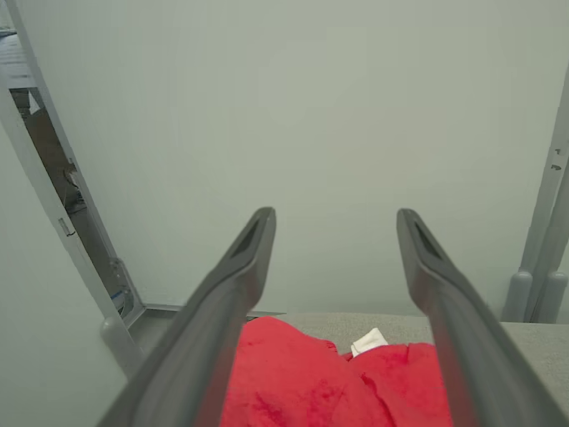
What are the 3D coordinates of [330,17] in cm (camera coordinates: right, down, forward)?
(7.0, -30.5, 45.0)

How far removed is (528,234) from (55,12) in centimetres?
97.1

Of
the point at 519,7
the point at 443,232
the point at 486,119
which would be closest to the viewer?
the point at 519,7

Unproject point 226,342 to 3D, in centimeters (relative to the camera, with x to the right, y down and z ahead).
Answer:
(-1.3, 2.9, 7.2)

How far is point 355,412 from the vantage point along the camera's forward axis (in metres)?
0.186

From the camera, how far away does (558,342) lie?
0.297m

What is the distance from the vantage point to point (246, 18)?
0.489 metres

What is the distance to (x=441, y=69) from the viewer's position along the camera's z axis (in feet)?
1.422

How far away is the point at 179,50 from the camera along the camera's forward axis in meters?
0.549

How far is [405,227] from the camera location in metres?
0.097

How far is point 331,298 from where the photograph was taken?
71.6cm

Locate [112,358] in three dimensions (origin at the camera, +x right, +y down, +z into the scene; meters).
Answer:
(-0.335, 0.285, 0.642)

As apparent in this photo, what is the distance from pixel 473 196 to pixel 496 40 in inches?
9.99

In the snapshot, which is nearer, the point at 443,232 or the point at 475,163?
the point at 475,163

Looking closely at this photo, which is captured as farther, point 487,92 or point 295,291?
point 295,291

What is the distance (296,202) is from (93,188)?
0.498 metres

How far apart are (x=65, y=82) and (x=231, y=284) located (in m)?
0.764

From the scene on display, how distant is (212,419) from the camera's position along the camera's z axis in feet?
0.213

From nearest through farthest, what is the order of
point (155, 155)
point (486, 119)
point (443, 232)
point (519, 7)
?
1. point (519, 7)
2. point (486, 119)
3. point (443, 232)
4. point (155, 155)

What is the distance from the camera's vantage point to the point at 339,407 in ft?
0.631

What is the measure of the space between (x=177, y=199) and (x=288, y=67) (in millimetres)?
382

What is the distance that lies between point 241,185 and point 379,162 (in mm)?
283
